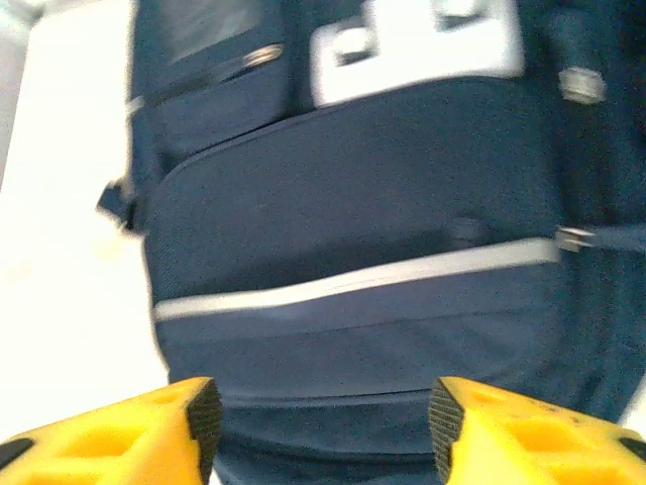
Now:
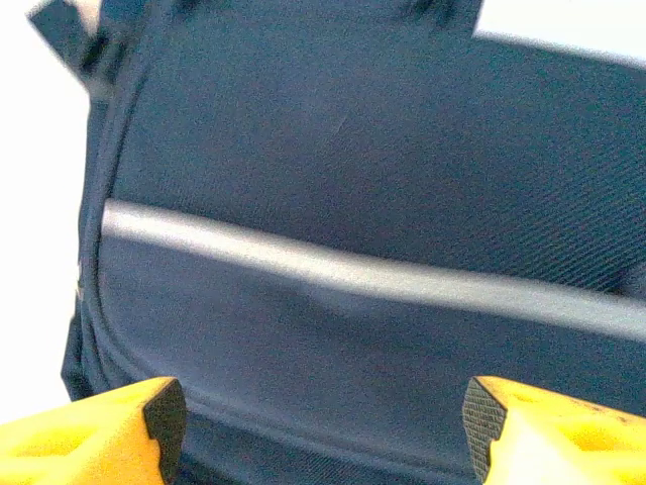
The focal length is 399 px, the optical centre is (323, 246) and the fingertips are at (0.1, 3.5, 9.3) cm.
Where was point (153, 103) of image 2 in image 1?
[164, 235]
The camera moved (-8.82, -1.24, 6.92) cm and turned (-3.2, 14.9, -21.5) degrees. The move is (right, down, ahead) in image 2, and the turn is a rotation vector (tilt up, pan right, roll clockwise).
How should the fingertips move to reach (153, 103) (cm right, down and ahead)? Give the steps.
In image 1: (164, 235)
Lens distortion: small
Without the rotation = (164, 235) rotated by (3.2, -14.9, 21.5) degrees = (50, 121)
Disparity in x = 50 - 153 = -103 px
Pixels from centre = 50 - 323 = -273 px
Depth = (focal length * move right - pixels from centre * move ahead) / disparity = (399 * (-8.82) - (-273) * 6.92) / (-103) = (-3519.18 - (-1889.16)) / (-103) = -1630.02 / (-103) = 15.8 cm
Right of the camera = (x - centre x) * depth / focal length = (153 - 323) * 15.8 / 399 = -6.7 cm
Down from the camera = (y - centre y) * depth / focal length = (103 - 246) * 15.8 / 399 = -5.7 cm
From the fingertips = (right, down, depth) - fingertips = (-6.7, -5.7, 15.8) - (0.1, 3.5, 9.3) = (-6.8, -9.2, 6.5) cm
If I closed now, would that point be between the fingertips? no
